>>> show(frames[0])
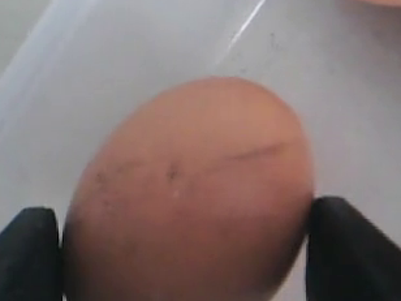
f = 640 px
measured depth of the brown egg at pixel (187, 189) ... 11 centimetres.
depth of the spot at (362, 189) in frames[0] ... 14 centimetres.
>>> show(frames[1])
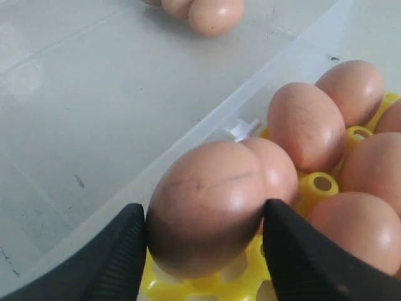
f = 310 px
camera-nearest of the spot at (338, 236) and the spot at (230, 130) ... The spot at (338, 236).
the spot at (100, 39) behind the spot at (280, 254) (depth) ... 23 centimetres.
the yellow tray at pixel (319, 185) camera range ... 17 centimetres.
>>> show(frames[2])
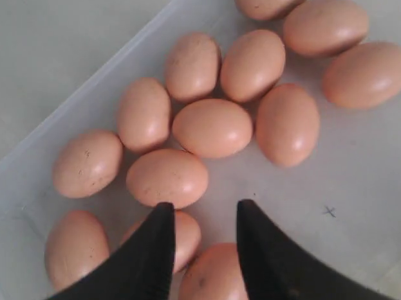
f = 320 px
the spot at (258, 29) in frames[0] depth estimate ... 15 centimetres.
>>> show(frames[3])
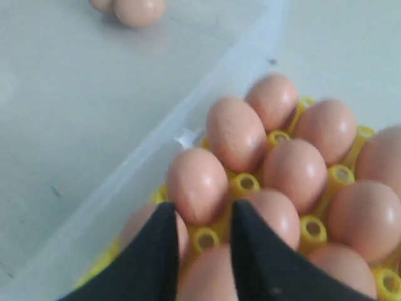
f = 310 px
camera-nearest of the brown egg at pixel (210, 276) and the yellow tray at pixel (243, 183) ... The brown egg.
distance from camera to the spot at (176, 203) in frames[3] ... 19 centimetres.
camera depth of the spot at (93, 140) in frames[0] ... 17 centimetres.
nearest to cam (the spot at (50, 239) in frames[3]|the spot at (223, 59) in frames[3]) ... The spot at (50, 239) in frames[3].
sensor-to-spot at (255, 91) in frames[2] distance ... 22 centimetres.
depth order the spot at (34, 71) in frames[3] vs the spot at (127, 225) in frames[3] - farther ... The spot at (34, 71) in frames[3].
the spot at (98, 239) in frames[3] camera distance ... 23 centimetres.
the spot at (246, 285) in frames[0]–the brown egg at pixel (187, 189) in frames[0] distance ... 2 centimetres.
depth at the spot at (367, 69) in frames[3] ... 34 centimetres.
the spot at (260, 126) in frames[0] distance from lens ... 12 centimetres.
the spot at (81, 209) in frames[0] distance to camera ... 11 centimetres.
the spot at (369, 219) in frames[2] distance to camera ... 23 centimetres.
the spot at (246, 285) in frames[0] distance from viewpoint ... 11 centimetres.
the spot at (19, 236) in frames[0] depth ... 10 centimetres.
